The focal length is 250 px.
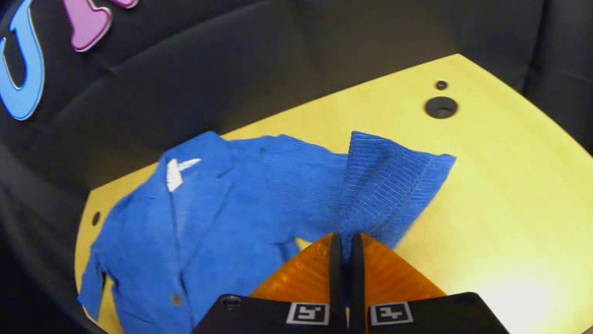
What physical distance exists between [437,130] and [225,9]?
1.155 ft

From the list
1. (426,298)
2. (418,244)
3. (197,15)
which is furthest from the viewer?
(197,15)

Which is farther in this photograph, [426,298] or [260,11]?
[260,11]

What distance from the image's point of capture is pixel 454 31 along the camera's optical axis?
31.8 cm

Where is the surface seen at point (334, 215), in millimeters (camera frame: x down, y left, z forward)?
(64, -41, 273)

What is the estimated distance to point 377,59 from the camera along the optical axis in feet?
1.234

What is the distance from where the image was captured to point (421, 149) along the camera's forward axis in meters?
0.279

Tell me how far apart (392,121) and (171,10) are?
37.9 centimetres

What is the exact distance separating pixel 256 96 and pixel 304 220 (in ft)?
0.866

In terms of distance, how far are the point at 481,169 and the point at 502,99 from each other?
159mm

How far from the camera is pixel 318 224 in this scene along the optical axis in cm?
27.4

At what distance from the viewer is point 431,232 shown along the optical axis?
0.211m

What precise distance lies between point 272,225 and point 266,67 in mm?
273

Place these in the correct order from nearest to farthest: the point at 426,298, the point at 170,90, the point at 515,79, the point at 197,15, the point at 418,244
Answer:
the point at 426,298
the point at 418,244
the point at 197,15
the point at 170,90
the point at 515,79

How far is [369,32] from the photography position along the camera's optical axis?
32.6 cm

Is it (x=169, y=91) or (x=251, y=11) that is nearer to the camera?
(x=251, y=11)

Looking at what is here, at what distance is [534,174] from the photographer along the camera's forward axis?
0.593ft

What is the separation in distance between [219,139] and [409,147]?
331mm

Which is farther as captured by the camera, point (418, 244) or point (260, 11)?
point (260, 11)

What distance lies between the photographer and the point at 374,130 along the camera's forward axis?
0.333 metres

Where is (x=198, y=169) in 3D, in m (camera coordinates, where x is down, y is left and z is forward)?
(0.010, 0.177, 0.423)

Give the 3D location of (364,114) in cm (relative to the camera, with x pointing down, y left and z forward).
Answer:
(-9.3, -10.6, 36.5)

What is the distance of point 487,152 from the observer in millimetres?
230
